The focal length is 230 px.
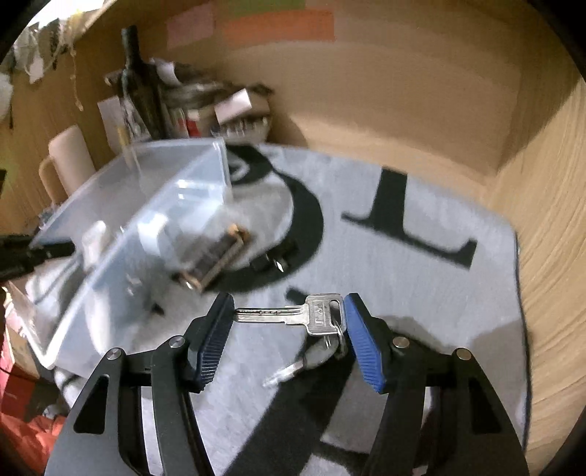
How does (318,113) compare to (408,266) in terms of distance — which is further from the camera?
(318,113)

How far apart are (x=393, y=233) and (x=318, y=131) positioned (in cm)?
24.7

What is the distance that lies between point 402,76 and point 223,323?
0.39 meters

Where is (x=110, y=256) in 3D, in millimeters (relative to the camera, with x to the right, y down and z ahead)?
(-115, 8, 114)

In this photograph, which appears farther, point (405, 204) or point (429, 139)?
point (429, 139)

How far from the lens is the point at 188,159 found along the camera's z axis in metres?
0.24

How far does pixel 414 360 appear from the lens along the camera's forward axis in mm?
60

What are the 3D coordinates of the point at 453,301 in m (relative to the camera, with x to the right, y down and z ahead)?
(0.155, 0.055, 0.165)

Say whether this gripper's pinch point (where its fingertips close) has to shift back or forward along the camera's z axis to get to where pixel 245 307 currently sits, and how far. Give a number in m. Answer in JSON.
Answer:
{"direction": "forward", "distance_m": 0.045}

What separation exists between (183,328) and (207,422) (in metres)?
0.08

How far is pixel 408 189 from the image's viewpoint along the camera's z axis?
277mm

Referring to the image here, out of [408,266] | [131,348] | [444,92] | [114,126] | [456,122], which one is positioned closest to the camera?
[131,348]

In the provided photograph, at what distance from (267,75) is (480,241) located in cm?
43.0

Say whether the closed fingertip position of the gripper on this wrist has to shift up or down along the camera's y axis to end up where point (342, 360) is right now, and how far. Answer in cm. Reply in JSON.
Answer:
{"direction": "down", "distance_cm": 4.6}

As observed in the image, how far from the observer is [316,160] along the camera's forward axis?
0.33m

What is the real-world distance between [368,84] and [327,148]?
0.15 meters

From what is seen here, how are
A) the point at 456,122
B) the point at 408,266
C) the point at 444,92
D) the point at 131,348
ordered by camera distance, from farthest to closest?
the point at 456,122
the point at 444,92
the point at 408,266
the point at 131,348

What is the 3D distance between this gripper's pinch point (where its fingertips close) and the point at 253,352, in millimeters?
52

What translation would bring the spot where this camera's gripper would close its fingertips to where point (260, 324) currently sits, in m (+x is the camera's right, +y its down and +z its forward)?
(-0.022, 0.025, 0.034)

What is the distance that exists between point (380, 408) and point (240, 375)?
10.0 cm

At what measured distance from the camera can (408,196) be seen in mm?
268

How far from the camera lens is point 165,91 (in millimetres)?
293

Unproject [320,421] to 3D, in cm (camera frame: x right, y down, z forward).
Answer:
(2.1, 11.5, 11.1)

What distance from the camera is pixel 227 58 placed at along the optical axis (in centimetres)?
32.1

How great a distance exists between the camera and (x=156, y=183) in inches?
11.12

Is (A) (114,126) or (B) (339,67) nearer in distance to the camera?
(B) (339,67)

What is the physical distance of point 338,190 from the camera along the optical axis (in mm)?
279
